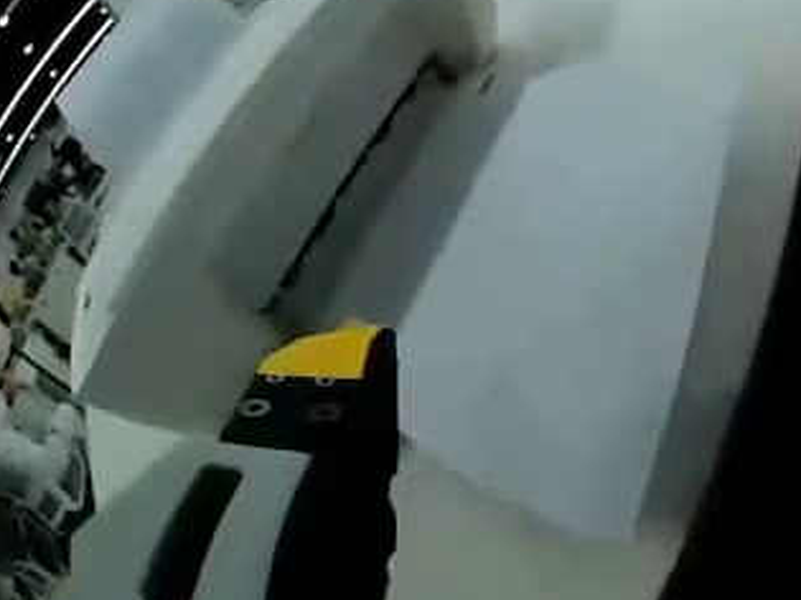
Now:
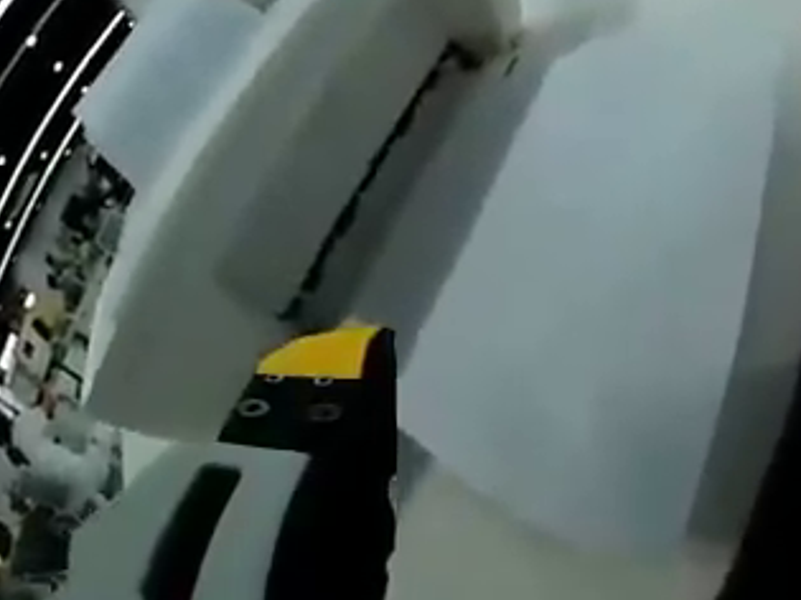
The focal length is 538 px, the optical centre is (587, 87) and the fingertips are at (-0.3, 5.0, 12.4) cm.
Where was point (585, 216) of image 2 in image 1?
[557, 229]
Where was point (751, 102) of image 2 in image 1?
[711, 132]
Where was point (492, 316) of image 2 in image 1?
[470, 317]
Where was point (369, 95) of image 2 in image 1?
[353, 106]
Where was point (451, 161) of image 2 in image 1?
[427, 172]
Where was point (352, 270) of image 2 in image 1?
[330, 271]
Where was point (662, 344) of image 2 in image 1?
[624, 348]
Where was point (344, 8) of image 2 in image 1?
[334, 26]
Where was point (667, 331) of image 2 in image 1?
[628, 337]
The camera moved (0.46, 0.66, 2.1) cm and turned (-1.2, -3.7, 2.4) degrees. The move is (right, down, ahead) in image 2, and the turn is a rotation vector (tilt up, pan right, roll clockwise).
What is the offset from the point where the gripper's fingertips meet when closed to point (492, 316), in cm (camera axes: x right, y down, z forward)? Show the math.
Same point in image 1: (470, 317)
Lens distortion: too large to triangulate
Depth ≈ 19.0 cm
Right of the camera ≈ -3.7 cm
Down from the camera ≈ 8.8 cm
Offset = (right, down, depth) - fingertips = (-3.7, 8.8, 19.0) - (-0.3, 5.0, 12.4) = (-3.4, 3.8, 6.6) cm
Between the fingers? no
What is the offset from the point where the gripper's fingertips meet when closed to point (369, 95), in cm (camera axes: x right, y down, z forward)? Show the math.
Same point in image 1: (353, 106)
Lens distortion: too large to triangulate
Depth ≈ 33.4 cm
Right of the camera ≈ -14.4 cm
Down from the camera ≈ 0.5 cm
Offset = (right, down, depth) - fingertips = (-14.4, 0.5, 33.4) - (-0.3, 5.0, 12.4) = (-14.1, -4.5, 21.0) cm
Between the fingers? no
